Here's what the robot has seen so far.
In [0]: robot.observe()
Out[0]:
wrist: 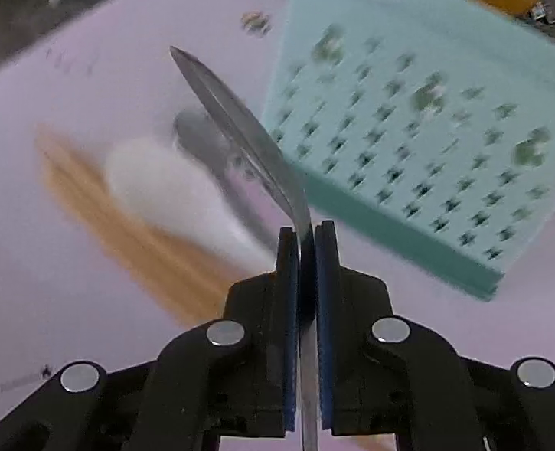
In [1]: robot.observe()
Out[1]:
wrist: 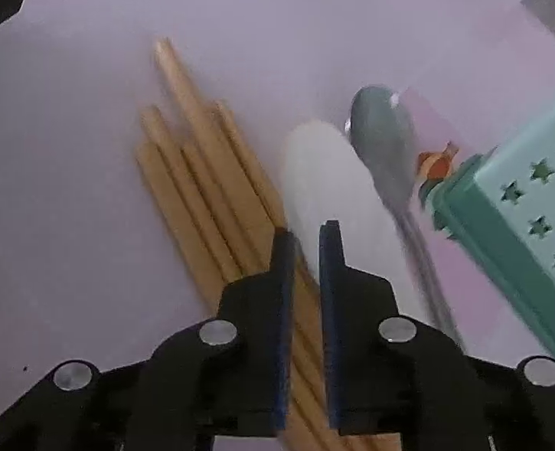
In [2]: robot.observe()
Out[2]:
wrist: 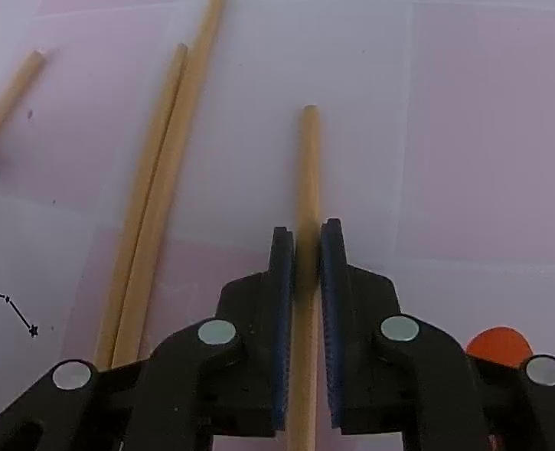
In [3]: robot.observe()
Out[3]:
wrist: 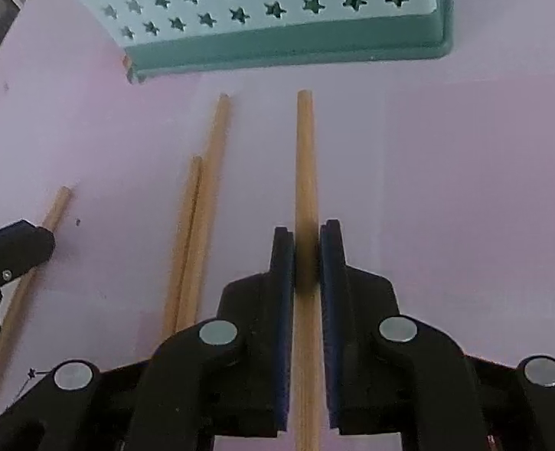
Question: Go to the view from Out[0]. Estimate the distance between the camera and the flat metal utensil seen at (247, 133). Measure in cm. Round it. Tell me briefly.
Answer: I'd estimate 12cm.

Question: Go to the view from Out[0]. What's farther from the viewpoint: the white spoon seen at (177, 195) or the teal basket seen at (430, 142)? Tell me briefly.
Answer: That's the white spoon.

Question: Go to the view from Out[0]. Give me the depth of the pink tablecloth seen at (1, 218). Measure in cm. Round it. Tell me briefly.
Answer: Close to 25cm.

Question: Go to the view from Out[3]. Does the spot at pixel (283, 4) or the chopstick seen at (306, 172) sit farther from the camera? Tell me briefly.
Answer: That would be the spot at pixel (283, 4).

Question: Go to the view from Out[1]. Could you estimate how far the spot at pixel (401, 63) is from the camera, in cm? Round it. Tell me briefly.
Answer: It's roughly 24cm from the lens.

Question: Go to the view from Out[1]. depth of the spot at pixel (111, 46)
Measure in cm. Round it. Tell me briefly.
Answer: Around 16cm.

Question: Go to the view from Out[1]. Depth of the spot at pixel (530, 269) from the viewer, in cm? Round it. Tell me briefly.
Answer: It's roughly 18cm from the lens.

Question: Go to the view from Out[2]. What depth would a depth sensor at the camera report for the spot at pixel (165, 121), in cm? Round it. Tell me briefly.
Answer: About 16cm from the camera.

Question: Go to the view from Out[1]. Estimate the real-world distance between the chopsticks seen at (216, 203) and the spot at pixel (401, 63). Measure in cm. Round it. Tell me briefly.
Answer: Around 15cm.

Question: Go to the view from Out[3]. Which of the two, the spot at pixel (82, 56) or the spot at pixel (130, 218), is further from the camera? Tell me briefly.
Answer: the spot at pixel (82, 56)

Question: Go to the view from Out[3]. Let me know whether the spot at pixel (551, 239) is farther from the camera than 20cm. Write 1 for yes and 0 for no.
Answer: 0

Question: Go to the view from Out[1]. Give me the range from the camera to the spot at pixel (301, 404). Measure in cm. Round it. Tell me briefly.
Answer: 13cm from the camera.

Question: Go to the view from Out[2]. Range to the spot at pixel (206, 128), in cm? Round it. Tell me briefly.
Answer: Looks like 16cm.

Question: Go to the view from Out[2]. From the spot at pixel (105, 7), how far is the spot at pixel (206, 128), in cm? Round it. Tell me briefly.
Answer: roughly 10cm

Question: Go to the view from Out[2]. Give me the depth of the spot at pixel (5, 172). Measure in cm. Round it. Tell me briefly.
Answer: It's 18cm away.

